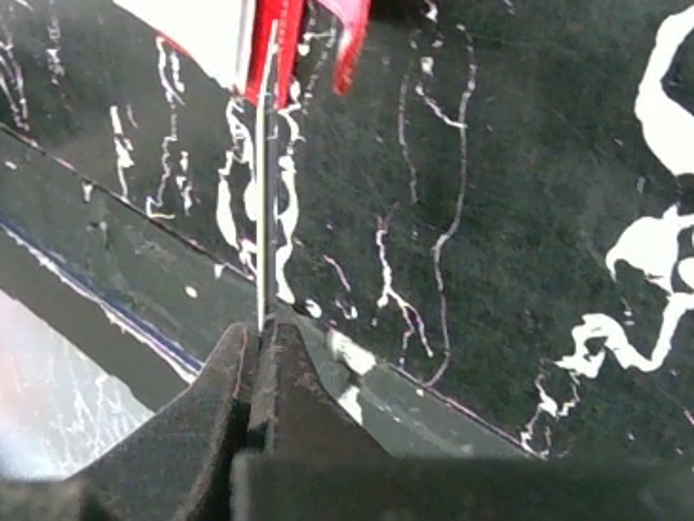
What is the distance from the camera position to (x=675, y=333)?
0.193 meters

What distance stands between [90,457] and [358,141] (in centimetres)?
37.4

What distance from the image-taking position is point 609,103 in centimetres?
17.9

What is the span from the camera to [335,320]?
11.04 inches

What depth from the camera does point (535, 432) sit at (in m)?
0.238

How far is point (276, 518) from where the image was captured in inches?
1.44

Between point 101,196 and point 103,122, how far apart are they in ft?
0.143

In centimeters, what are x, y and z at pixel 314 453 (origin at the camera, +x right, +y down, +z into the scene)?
(-0.3, 2.0, 8.5)

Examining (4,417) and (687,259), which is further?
(4,417)

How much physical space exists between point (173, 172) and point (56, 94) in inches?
3.25

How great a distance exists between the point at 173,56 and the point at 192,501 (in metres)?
0.234

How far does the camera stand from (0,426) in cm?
65.8

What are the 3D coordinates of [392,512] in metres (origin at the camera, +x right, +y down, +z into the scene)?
(0.002, 0.010, 0.033)

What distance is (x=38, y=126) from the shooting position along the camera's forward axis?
1.234 ft

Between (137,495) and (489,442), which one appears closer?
(137,495)

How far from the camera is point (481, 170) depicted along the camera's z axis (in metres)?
0.210

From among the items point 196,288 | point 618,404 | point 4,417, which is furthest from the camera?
point 4,417

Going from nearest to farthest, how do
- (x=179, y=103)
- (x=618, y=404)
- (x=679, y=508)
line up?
(x=679, y=508) < (x=618, y=404) < (x=179, y=103)

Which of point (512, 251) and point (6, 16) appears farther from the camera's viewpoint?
point (6, 16)

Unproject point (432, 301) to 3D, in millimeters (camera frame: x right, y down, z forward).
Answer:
(24, 12, 243)

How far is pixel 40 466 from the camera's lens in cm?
62.1

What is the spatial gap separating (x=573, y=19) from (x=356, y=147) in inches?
3.08

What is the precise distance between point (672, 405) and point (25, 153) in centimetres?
32.3
